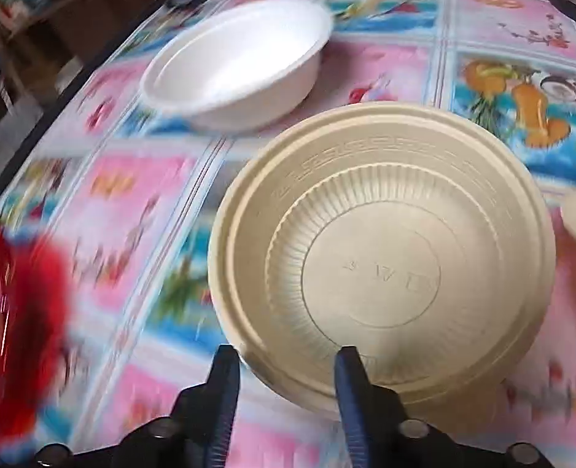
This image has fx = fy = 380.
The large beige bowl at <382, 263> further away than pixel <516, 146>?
no

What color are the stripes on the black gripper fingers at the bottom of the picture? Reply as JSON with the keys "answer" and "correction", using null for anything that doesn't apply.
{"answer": null, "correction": "The black gripper fingers have no visible stripes; they look plain black."}

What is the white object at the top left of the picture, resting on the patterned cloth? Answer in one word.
Bowl

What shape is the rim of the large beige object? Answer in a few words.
Round, like a circle

